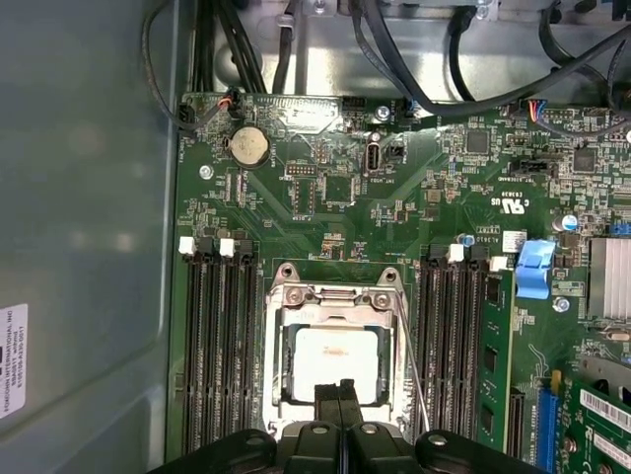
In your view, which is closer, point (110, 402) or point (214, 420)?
point (110, 402)

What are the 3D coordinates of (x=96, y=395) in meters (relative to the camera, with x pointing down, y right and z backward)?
(0.059, -0.083, -0.149)

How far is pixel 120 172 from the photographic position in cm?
16.1

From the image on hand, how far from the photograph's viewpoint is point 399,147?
204 mm

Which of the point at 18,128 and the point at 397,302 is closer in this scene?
the point at 18,128

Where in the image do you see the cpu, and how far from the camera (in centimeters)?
[335, 358], 20.2 centimeters

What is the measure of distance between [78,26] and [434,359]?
0.692 ft

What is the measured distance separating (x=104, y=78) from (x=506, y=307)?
19.5 centimetres

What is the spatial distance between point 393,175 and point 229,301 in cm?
11.1

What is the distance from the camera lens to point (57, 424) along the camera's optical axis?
0.416 ft

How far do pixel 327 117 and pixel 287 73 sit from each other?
0.041m

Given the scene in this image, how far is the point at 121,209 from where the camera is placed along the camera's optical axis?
0.163m

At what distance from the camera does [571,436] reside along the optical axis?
0.187m

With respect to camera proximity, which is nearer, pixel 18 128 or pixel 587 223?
pixel 18 128

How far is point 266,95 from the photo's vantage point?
213mm

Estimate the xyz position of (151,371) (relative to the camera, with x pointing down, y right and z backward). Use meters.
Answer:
(0.066, -0.082, -0.196)

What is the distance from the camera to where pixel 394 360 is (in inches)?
8.20

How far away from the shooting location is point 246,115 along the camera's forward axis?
0.699 ft
